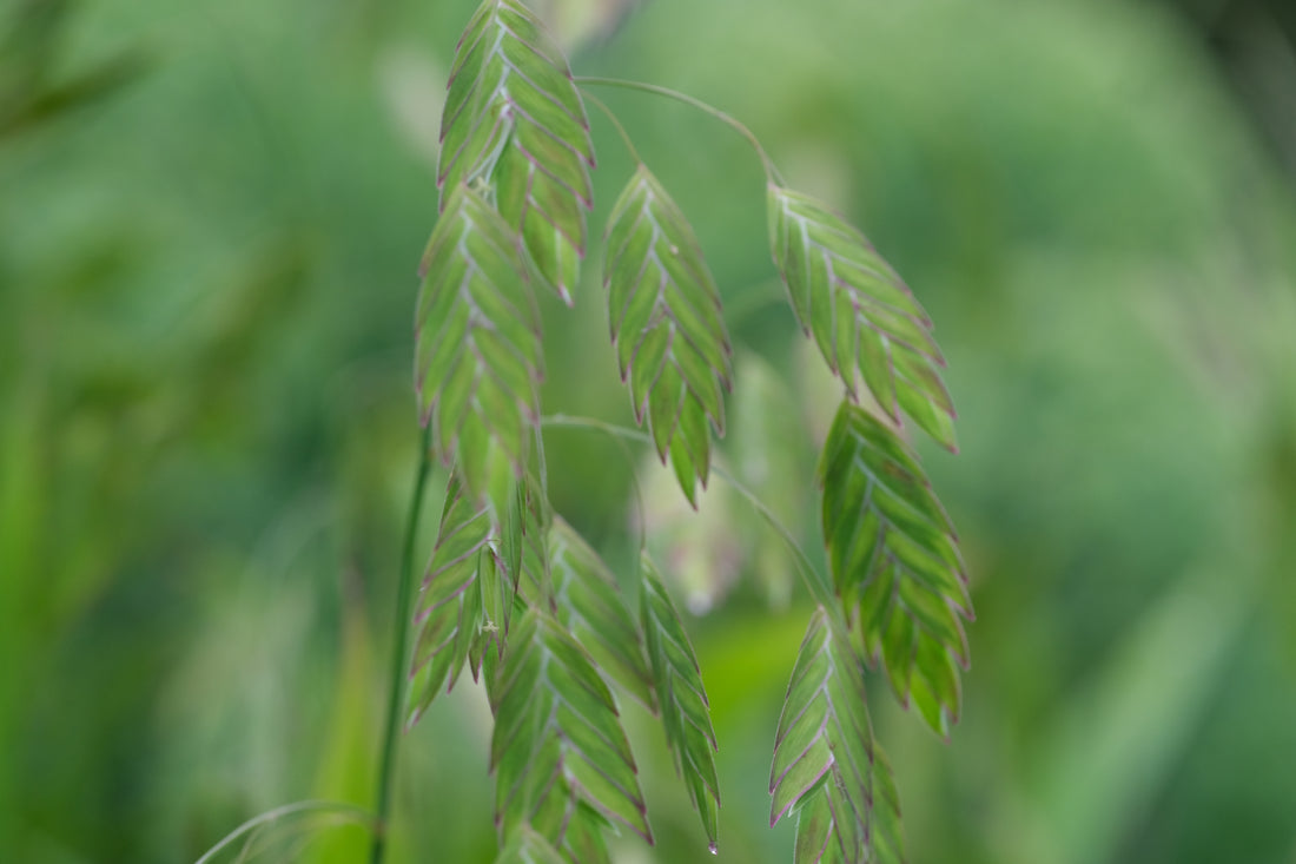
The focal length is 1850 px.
The distance between the lens and the thin arching stem at 738,487 is 159 mm.
